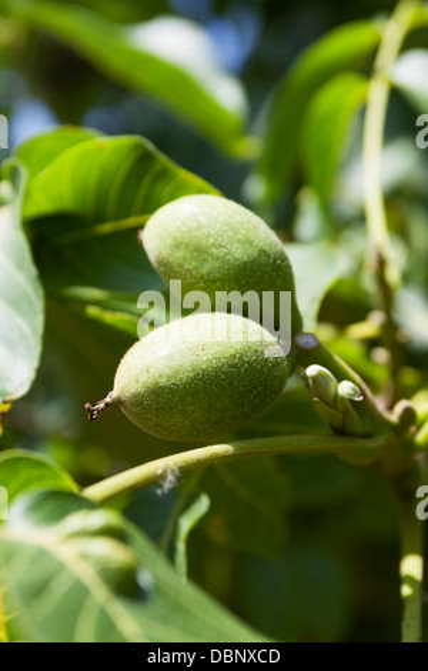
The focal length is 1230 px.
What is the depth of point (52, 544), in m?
0.232
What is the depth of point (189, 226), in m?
0.269
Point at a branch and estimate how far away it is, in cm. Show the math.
Location: (228, 454)
Opposite edges: (83, 491), (383, 437)
Size in pixels = sqrt((383 - 83)^2 + (491 - 437)^2) = 305 px
Actual size ≈ 6.5 cm
Depth = focal length * actual size / size in pixels = 1230 * 6.5 / 305 = 26.2 cm
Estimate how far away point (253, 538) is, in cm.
36.2
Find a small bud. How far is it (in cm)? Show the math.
Location: (323, 384)
Opposite edges: (311, 366), (334, 407)
Size in pixels = sqrt((334 - 311)^2 + (407 - 366)^2) = 47 px
Actual size ≈ 1.0 cm
Depth = focal length * actual size / size in pixels = 1230 * 1.0 / 47 = 26.2 cm
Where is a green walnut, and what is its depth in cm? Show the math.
Location: (199, 377)
Opposite edges: (86, 406), (291, 356)
Size in pixels = sqrt((291 - 86)^2 + (406 - 356)^2) = 211 px
Actual size ≈ 4.4 cm
Depth = focal length * actual size / size in pixels = 1230 * 4.4 / 211 = 25.6 cm
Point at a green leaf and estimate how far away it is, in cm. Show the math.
Location: (100, 220)
Opposite edges: (93, 319), (104, 137)
Size in pixels = sqrt((104 - 93)^2 + (319 - 137)^2) = 182 px
Actual size ≈ 5.0 cm
Depth = focal length * actual size / size in pixels = 1230 * 5.0 / 182 = 33.8 cm
